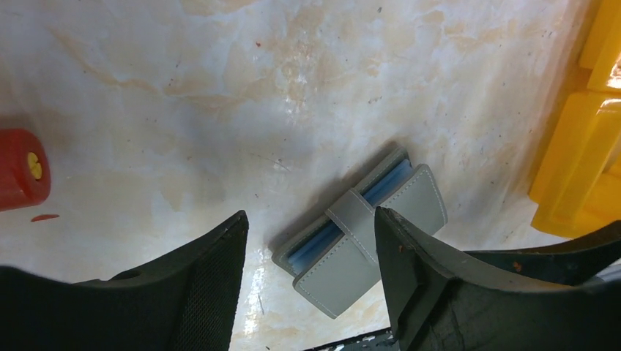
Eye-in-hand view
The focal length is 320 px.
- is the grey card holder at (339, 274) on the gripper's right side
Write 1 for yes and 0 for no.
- 1
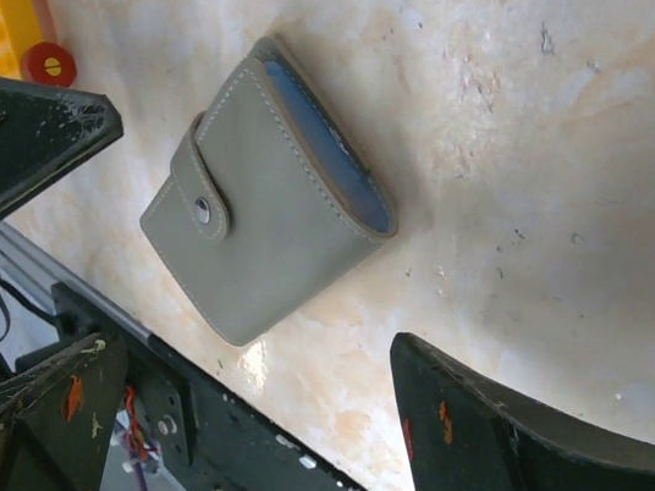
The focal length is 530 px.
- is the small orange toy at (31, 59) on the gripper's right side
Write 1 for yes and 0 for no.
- 0
